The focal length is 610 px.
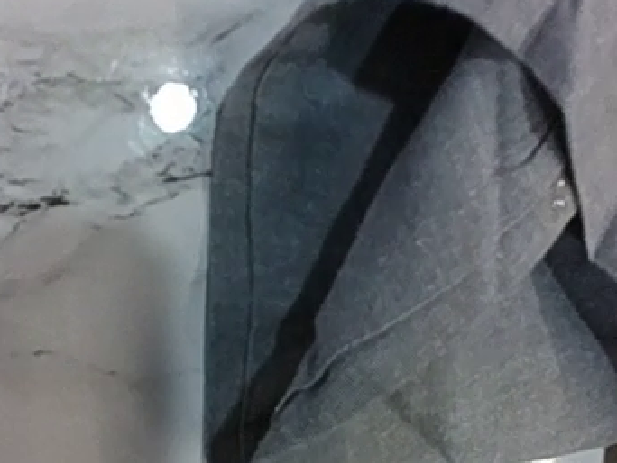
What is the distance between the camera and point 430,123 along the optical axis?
10.6 centimetres

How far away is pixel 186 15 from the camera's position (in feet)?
0.392

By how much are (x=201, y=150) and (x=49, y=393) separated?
0.192 ft

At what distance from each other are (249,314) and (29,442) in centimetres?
5.4

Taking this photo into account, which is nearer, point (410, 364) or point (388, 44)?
point (410, 364)

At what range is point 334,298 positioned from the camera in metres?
0.102

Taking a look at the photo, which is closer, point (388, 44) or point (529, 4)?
point (529, 4)

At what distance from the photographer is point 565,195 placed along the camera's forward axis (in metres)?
0.110

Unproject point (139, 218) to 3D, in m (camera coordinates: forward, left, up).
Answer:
(0.118, 0.033, 0.003)

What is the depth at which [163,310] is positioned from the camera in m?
0.120

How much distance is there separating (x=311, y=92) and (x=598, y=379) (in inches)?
3.79

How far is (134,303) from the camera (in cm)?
11.8

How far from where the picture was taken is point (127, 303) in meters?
0.118

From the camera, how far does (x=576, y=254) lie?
13.4cm

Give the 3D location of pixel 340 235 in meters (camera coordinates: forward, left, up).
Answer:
(0.127, -0.007, -0.001)

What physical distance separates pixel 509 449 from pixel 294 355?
0.179 feet

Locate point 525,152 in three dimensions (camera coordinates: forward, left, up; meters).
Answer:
(0.104, -0.039, 0.014)

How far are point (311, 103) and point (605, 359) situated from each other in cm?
9.4

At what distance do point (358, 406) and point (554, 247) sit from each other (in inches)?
2.69

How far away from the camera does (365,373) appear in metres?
0.095

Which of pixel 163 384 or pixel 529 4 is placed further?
pixel 163 384
